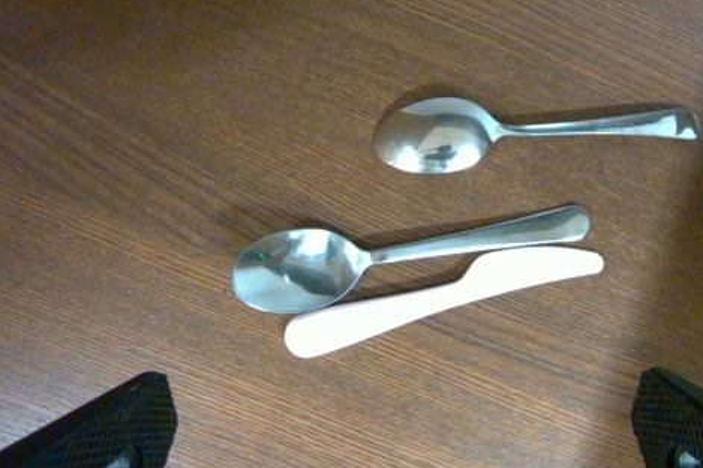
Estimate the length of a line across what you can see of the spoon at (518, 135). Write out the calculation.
Real size ≈ 19.0 cm
Endpoints: (375, 135), (696, 135)
Size in pixels = 696 - 375 = 321 px
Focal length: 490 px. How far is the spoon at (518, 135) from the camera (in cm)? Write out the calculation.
Distance = focal length * real size / size in pixels = 490 * 19.0 / 321 = 29.0 cm
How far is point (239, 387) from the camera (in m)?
0.248
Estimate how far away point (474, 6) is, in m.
0.286
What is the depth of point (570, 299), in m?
0.269
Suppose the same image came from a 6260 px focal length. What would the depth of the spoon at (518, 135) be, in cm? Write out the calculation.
Distance = focal length * real size / size in pixels = 6260 * 19.0 / 321 = 370.5 cm
